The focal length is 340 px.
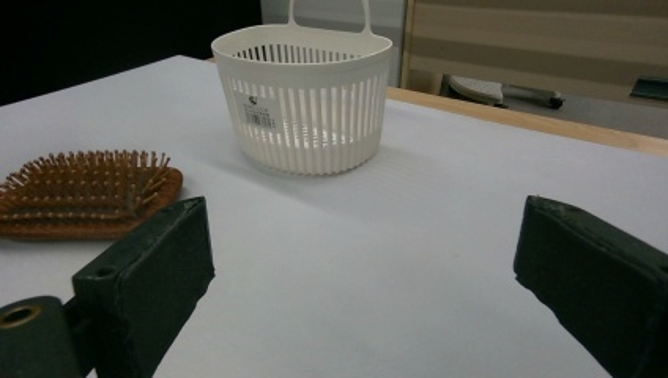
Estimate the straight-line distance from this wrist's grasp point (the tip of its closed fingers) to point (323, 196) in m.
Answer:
0.169

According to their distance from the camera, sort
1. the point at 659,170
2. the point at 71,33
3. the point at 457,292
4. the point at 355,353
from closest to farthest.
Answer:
1. the point at 355,353
2. the point at 457,292
3. the point at 659,170
4. the point at 71,33

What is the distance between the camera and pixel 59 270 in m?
0.224

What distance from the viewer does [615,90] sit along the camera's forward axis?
1.143m

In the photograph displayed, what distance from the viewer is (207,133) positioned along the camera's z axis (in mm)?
380

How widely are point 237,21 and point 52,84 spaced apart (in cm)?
73.3

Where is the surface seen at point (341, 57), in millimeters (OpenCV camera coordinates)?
(8, -130, 339)

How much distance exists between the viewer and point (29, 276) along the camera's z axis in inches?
8.68

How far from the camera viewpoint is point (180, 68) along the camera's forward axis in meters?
0.577

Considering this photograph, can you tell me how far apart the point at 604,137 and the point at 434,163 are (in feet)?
0.768

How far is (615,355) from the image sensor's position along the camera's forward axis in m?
0.068

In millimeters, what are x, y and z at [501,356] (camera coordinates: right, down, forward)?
(84, 84, 170)

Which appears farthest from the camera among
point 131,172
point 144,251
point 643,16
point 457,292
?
point 643,16

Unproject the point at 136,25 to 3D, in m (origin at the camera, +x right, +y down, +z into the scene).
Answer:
(-0.767, -0.635, 1.323)

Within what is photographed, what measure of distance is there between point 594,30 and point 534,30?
0.169m

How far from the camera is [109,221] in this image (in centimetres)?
23.7

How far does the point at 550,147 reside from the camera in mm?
335

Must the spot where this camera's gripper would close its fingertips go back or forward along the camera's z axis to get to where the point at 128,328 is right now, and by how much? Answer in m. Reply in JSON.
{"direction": "back", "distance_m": 0.052}

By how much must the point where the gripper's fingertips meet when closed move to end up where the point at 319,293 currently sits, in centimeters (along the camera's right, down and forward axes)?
(-1.7, 5.6, 9.2)

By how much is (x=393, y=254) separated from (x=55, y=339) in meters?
0.195

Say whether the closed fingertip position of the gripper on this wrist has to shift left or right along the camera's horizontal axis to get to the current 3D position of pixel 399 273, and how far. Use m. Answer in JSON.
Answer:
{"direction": "right", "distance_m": 0.033}

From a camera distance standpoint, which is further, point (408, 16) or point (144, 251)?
point (408, 16)

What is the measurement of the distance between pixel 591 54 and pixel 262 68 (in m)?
1.307

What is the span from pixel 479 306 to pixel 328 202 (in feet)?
0.431

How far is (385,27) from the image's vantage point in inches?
55.39

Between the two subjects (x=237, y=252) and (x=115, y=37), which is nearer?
(x=237, y=252)

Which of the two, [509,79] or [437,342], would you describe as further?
[509,79]
